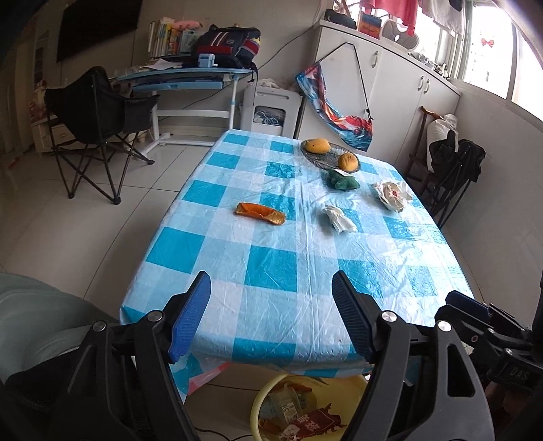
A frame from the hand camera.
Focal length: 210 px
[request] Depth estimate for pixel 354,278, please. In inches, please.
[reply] 9.0
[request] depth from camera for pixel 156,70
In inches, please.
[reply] 31.3
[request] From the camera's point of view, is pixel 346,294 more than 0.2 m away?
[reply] no
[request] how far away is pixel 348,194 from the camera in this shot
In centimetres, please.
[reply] 37.0
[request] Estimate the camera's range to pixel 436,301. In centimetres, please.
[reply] 20.5
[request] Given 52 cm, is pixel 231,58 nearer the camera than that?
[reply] no
